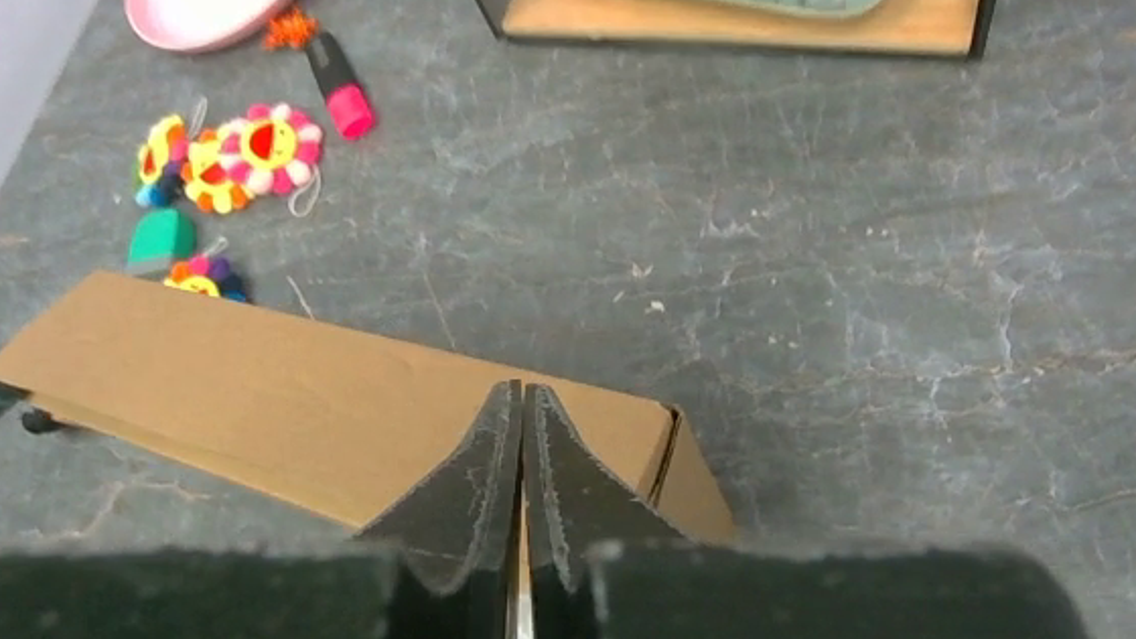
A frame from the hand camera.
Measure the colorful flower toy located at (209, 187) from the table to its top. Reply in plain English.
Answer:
It's 2.7 cm tall.
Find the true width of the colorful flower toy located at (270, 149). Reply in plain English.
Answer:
It measures about 7.0 cm.
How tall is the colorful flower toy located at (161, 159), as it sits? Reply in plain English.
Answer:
It stands 2.6 cm high.
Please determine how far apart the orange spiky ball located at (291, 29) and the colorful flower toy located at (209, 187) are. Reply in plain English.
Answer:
Just about 14.3 cm.
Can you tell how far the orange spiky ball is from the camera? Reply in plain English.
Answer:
61.5 cm or so.
